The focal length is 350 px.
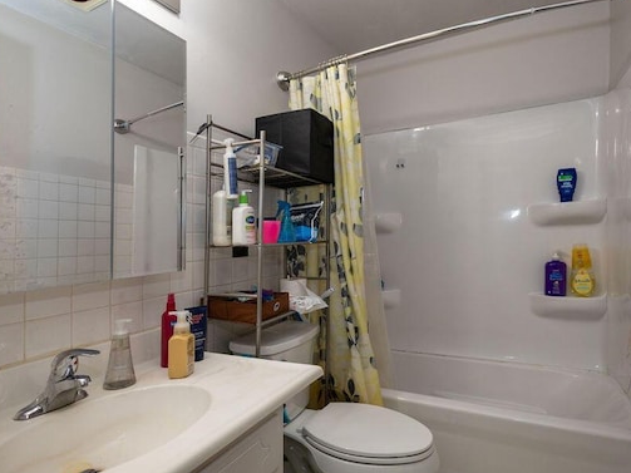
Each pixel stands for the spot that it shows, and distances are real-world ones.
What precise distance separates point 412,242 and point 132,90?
69.7 inches

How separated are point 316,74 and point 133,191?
3.57ft

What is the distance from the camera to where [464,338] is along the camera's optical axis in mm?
2123

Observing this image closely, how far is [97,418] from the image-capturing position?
30.8 inches

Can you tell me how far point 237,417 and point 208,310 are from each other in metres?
0.62

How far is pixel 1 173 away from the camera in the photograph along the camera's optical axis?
727 millimetres

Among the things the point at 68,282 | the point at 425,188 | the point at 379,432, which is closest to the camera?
the point at 68,282

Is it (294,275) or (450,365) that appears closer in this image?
(294,275)

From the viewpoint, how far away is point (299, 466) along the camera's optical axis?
1.32 metres

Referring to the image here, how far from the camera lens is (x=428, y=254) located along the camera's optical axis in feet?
7.31

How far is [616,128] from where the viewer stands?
66.5 inches

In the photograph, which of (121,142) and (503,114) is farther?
(503,114)

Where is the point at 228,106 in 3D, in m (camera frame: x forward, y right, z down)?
(1.44, -0.36, -0.54)

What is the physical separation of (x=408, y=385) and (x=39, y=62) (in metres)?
2.26

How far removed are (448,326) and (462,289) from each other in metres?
0.25

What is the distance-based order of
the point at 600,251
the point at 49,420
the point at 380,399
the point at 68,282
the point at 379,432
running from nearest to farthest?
1. the point at 49,420
2. the point at 68,282
3. the point at 379,432
4. the point at 380,399
5. the point at 600,251

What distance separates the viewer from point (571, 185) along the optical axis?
185 centimetres

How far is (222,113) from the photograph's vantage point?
140 cm

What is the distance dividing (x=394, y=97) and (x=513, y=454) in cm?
201

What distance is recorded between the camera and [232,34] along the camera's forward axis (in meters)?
1.45

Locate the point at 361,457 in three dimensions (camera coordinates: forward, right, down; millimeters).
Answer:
(1119, 143, 688)

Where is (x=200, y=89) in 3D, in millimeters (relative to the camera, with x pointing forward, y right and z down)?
(1291, -430, -545)

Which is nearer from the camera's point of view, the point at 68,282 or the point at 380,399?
the point at 68,282
